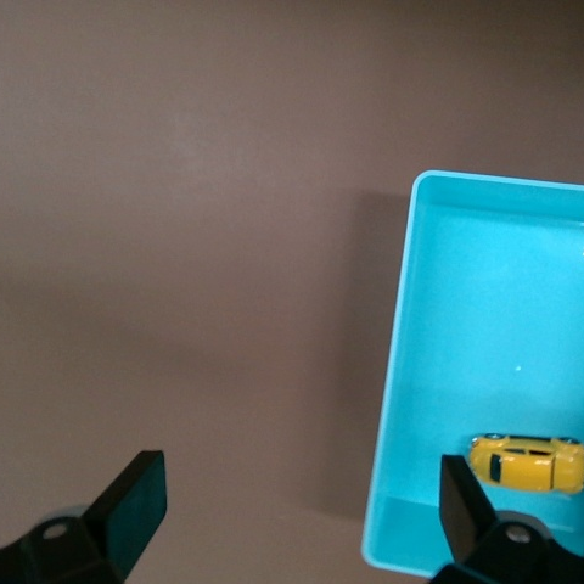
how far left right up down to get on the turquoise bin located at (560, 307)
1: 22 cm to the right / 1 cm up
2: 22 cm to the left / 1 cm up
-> 1: 22 cm to the right / 1 cm up
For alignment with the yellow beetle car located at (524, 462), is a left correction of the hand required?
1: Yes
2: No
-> 2: No
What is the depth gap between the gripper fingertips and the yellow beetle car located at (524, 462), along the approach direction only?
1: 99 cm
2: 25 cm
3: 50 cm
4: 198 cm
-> 2: 25 cm
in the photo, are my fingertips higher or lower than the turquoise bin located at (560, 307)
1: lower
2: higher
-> 1: lower
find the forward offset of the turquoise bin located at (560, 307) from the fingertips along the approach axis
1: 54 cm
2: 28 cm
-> 2: 28 cm
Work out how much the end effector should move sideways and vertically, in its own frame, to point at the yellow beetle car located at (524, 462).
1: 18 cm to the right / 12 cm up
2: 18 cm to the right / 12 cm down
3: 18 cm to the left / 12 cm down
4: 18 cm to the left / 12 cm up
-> 2: 18 cm to the right / 12 cm down
